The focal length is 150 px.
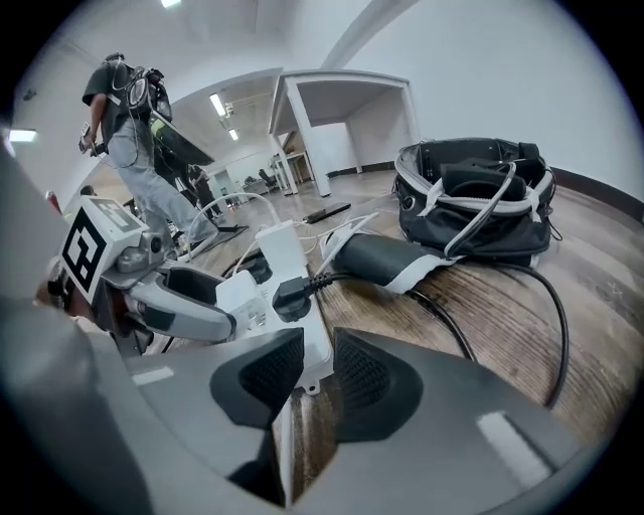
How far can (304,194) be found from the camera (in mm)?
1352

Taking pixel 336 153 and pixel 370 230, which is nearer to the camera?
pixel 370 230

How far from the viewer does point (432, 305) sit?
0.430 ft

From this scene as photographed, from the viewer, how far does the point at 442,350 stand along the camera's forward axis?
95 mm

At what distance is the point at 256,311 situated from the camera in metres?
0.139

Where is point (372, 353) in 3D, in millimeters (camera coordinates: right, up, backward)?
(27, -52, -69)

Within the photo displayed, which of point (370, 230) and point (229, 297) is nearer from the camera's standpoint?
point (229, 297)

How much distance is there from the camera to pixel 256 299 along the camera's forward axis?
13.7 centimetres

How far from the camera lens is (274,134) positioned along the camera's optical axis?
1357 millimetres

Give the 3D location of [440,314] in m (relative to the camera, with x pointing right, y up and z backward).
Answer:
(0.116, -0.059, -0.120)

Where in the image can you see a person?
(136,150)

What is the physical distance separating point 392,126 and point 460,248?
5.398 feet

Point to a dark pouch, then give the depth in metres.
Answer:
(378, 262), 0.111 metres

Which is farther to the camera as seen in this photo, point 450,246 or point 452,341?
point 450,246

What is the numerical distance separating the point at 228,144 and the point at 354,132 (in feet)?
17.130

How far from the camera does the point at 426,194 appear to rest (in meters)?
0.181

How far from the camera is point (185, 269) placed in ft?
0.498

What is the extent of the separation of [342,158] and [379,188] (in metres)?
1.872

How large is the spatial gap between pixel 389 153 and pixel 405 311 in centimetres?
175.7
